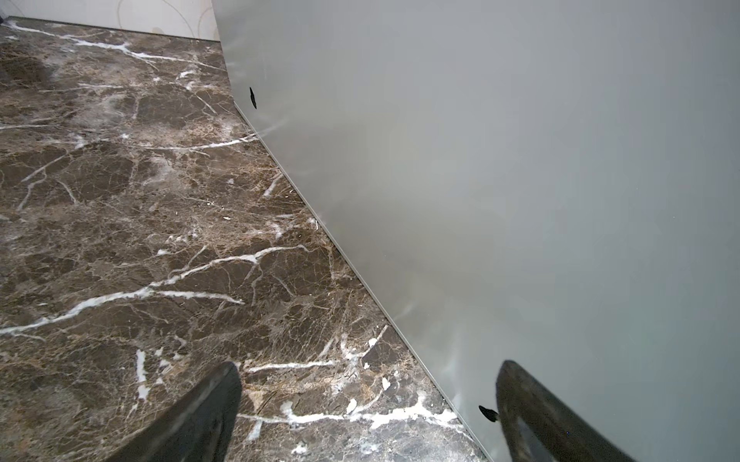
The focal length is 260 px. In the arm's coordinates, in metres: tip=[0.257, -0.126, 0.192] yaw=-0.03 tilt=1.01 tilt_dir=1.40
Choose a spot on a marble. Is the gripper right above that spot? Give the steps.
Marble: pixel (173, 265)
Going straight down, the gripper lands at: (321, 388)
Gap right in the image ≈ -0.160 m
Gap up in the image ≈ 0.105 m
Image right, in the arm's axes = (cos(yaw), sin(yaw)) = (cos(-0.03), sin(-0.03)) = (1.000, -0.030)
Image up, in the arm's axes = (-sin(yaw), cos(yaw)) = (0.030, 1.000)
Move = gap right × image right + gap up × image up = -0.160 × (1.000, -0.030) + 0.105 × (0.030, 1.000) = (-0.157, 0.110) m
Goal = tip + move = (0.257, -0.126) + (-0.157, 0.110) = (0.100, -0.016) m
Length of the move = √((-0.157)² + 0.110²) = 0.192 m
Lined up (within 0.02 m)? 0.192 ≥ 0.02, so no
